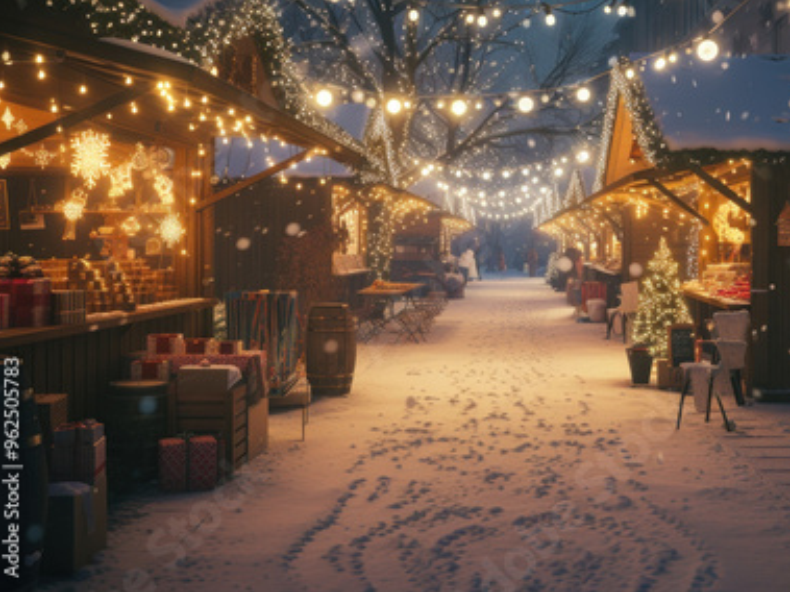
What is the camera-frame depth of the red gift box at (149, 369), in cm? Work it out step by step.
Edges: (130, 368), (169, 370)
Actual span across the line of sight ~ 33.0 cm
Span in the image = sqrt((169 - 130)**2 + (370 - 368)**2) = 39 px
Focal length ~ 830 px
Depth = focal length * actual span / span in the image = 830 * 33.0 / 39 = 702.3 cm
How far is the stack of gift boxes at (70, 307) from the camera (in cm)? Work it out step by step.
Edges: (50, 307), (86, 307)
Actual span across the line of sight ~ 26.8 cm
Span in the image = 86 - 50 = 36 px
Depth = focal length * actual span / span in the image = 830 * 26.8 / 36 = 617.9 cm
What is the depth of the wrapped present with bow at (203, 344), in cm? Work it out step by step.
Edges: (184, 346), (219, 346)
Actual span across the line of sight ~ 32.8 cm
Span in the image = 219 - 184 = 35 px
Depth = focal length * actual span / span in the image = 830 * 32.8 / 35 = 777.8 cm
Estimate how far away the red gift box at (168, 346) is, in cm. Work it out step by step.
Edges: (146, 345), (185, 344)
Actual span across the line of sight ~ 35.6 cm
Span in the image = sqrt((185 - 146)**2 + (345 - 344)**2) = 39 px
Depth = focal length * actual span / span in the image = 830 * 35.6 / 39 = 757.6 cm
